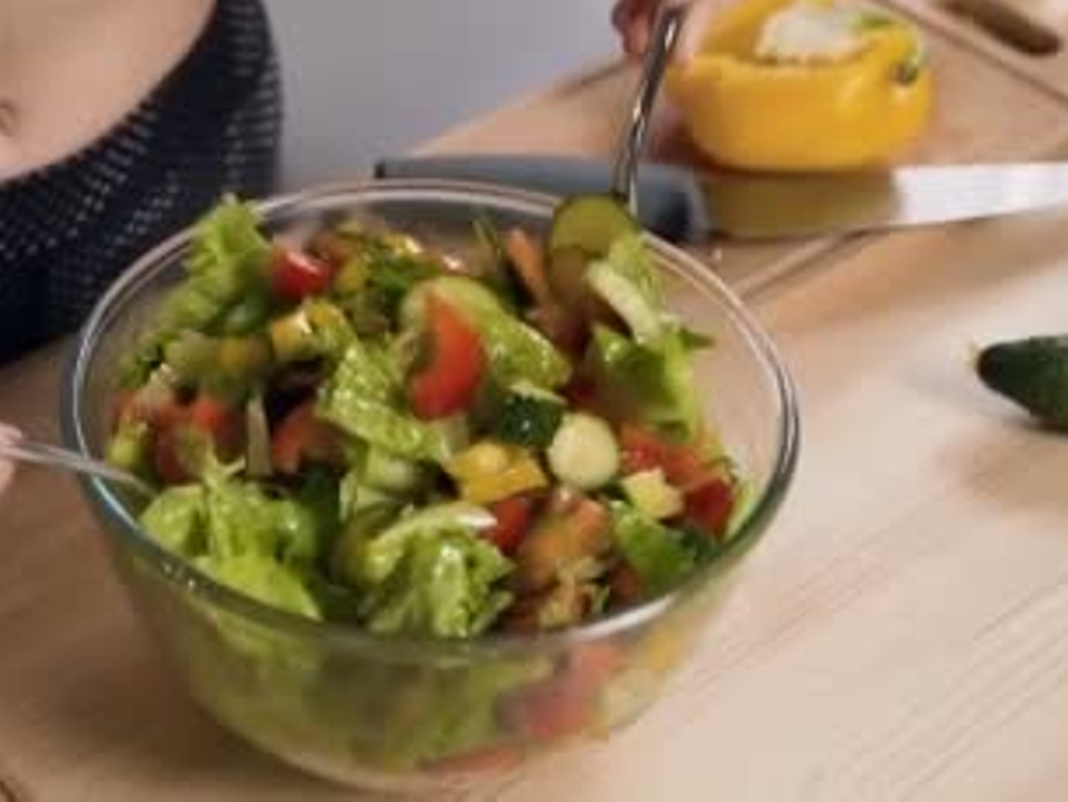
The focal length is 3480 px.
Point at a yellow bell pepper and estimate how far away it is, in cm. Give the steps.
Pixel: (803, 82)
Edge pixels: (670, 89), (929, 75)
Apparent size = √((929 - 670)² + (89 - 75)²) = 259 px
True size ≈ 10.2 cm
Depth = focal length × true size / apparent size = 3480 × 10.2 / 259 = 137.1 cm
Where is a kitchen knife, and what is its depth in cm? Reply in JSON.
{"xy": [803, 197], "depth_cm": 136.0}
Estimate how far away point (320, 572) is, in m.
1.091
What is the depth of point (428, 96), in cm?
183.0
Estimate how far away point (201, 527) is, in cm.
107.9
